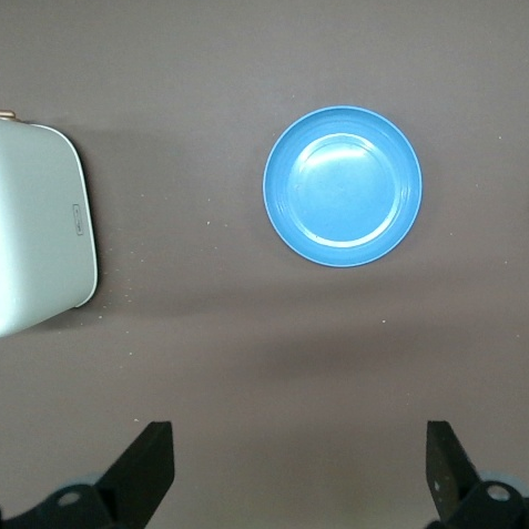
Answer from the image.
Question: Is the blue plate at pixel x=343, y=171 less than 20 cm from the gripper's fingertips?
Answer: No.

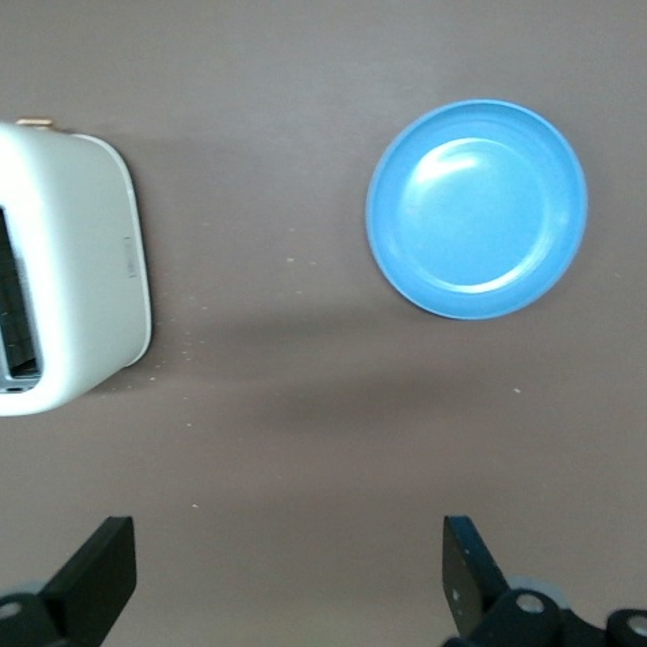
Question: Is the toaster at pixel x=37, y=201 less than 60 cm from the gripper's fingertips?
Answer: Yes.

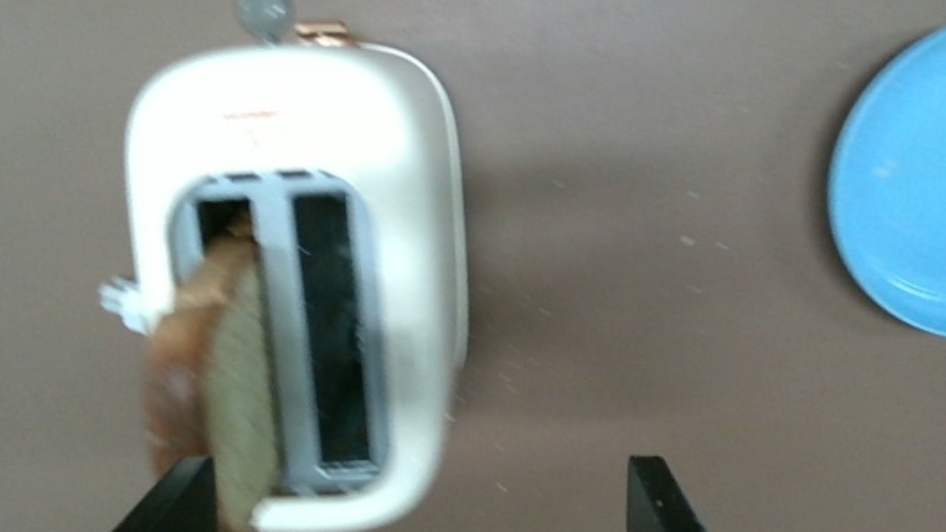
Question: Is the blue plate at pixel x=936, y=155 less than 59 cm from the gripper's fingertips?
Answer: Yes.

